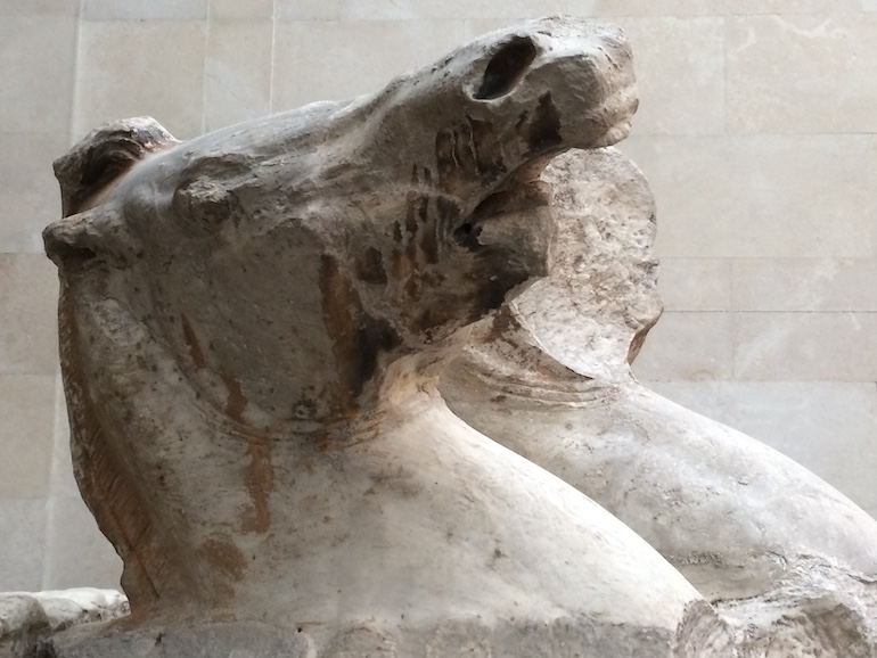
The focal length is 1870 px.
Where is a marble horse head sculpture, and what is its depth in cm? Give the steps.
Position in the image: (336, 375)
Opposite edges: (313, 106), (368, 652)
Apparent span = √((368 − 313)² + (652 − 106)²) = 549 px
True span ≈ 65.0 cm
Distance from the camera = focal length × true span / apparent span = 1870 × 65.0 / 549 = 221.4 cm
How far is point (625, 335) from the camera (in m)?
2.86
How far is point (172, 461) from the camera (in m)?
2.28
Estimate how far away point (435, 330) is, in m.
2.16
